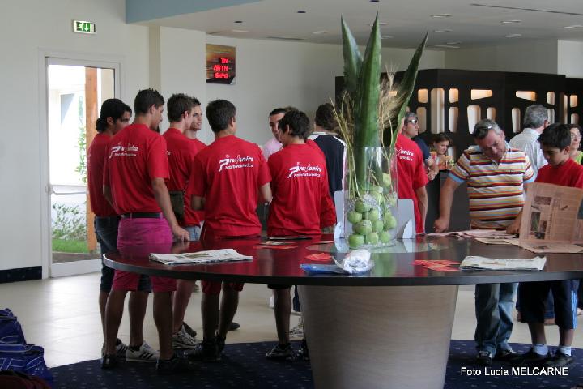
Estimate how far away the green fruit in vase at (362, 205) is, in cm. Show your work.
Edge pixels: (354, 207), (372, 207)
Real size ≈ 8.2 cm
Apparent size = 372 − 354 = 18 px
Focal length ≈ 900 px
Depth = focal length × real size / apparent size = 900 × 8.2 / 18 = 410.0 cm
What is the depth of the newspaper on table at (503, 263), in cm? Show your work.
Edge pixels: (460, 263), (545, 263)
Real size ≈ 32.8 cm
Apparent size = 545 − 460 = 85 px
Depth = focal length × real size / apparent size = 900 × 32.8 / 85 = 347.3 cm
